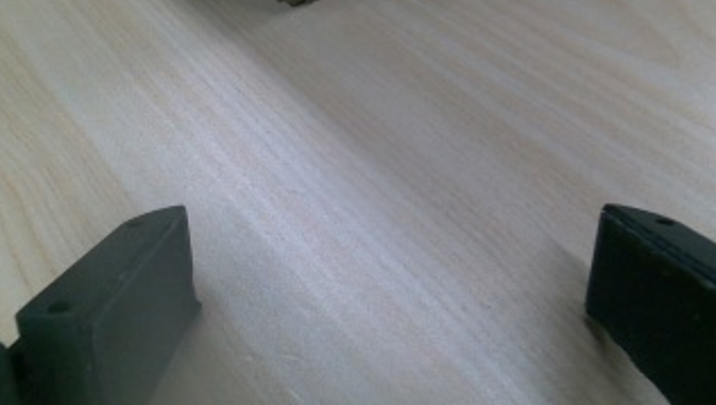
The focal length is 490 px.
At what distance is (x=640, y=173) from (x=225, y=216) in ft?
0.29

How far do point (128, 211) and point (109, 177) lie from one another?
0.040ft

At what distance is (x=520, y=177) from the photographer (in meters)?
0.11

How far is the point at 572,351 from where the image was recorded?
3.44 inches

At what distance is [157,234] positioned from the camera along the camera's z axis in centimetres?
7.5

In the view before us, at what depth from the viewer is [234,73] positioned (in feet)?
0.42

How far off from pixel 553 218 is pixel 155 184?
8.9cm

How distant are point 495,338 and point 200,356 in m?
0.06

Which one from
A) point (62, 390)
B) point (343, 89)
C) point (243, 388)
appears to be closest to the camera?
point (62, 390)

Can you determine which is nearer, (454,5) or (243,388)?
(243,388)

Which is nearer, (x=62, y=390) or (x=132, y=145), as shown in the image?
(x=62, y=390)

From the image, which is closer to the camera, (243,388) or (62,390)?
(62,390)

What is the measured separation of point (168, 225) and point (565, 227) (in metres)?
0.08

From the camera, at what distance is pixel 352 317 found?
97mm

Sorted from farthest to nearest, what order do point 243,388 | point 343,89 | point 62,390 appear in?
point 343,89 > point 243,388 > point 62,390

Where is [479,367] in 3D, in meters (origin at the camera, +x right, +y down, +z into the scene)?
(0.023, 0.031, 0.093)

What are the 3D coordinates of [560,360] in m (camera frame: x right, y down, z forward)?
(0.036, 0.028, 0.088)

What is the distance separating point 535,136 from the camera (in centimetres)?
11.9

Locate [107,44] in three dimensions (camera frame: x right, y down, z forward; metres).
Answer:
(-0.068, -0.043, 0.132)

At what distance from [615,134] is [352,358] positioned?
82 millimetres

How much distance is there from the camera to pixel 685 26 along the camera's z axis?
13.6 centimetres

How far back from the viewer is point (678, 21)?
137 mm

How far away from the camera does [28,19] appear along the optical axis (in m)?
0.14
